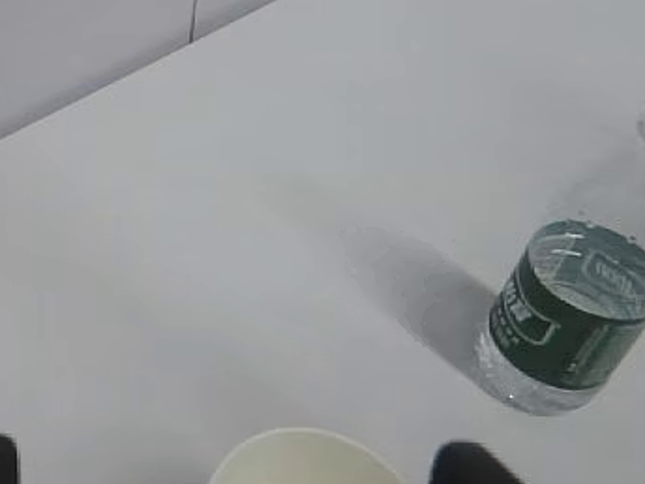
The estimated depth of the bottle seen at <591, 284> from the camera is 42 centimetres.
In camera coordinates, the point at <340, 473> has a depth of 34 centimetres.
Between the point at <533, 36> and the point at <94, 355>, the more distant from the lens is the point at <533, 36>.
In this image, the point at <267, 182> is behind the point at <45, 259> by roughly 8 centimetres.
From the point at <45, 259> to the bottle seen at <591, 284> it is 27 centimetres.
The point at <325, 104> is at a depth of 61 centimetres.
